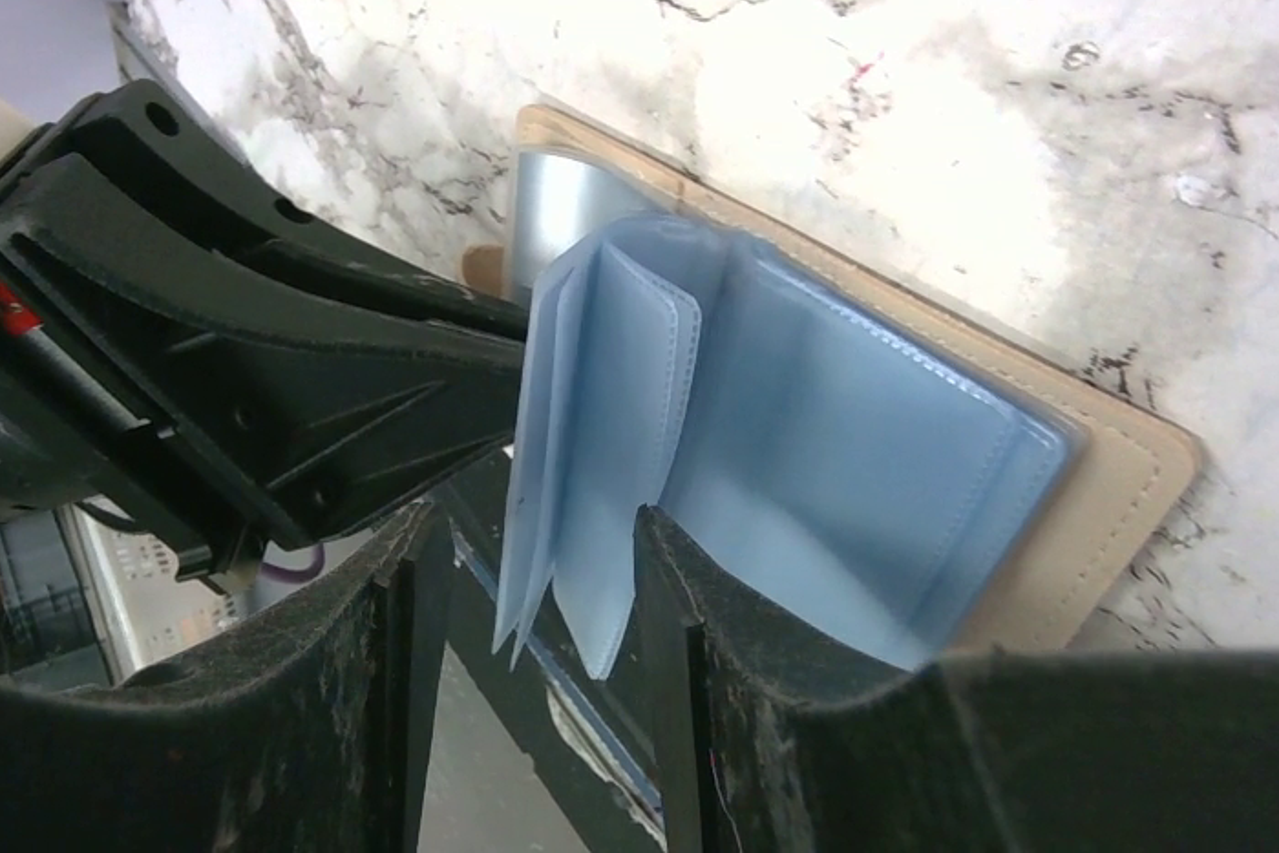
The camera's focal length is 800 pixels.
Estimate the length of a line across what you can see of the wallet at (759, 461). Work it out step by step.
Actual size ~ 8.8 cm
Edge pixels: (516, 432), (1047, 496)
Apparent size = sqrt((1047 - 516)**2 + (496 - 432)**2) = 535 px
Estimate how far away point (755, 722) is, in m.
0.054
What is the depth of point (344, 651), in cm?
8.2
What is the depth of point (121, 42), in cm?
58.0
